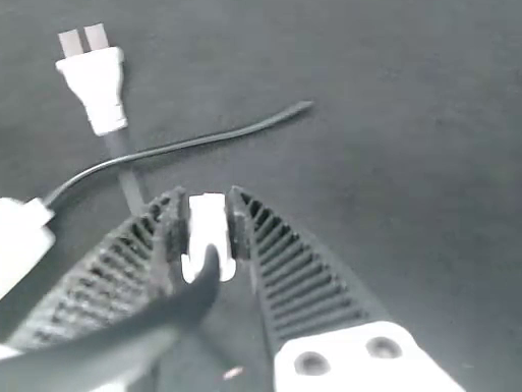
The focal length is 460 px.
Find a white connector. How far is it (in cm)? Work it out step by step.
Location: (94, 75)
Edge pixels: (73, 91), (120, 64)
Apparent size = sqrt((120 - 73)**2 + (91 - 64)**2) = 54 px
Real size ~ 2.6 cm
Depth = focal length * real size / apparent size = 460 * 2.6 / 54 = 22.1 cm
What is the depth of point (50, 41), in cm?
23.0
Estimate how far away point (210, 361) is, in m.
0.188
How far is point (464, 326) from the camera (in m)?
0.184
